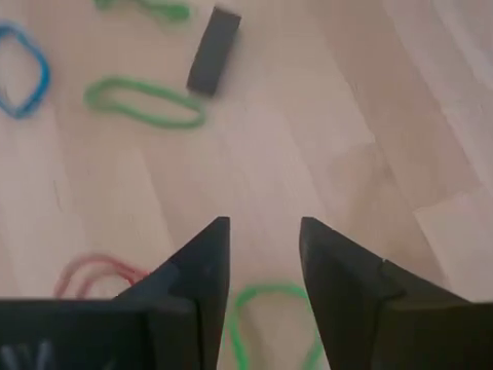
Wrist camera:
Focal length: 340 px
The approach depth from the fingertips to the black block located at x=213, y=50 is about 5.2 inches.
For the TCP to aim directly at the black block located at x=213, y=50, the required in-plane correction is 0.9 inches left and 2.4 inches up.
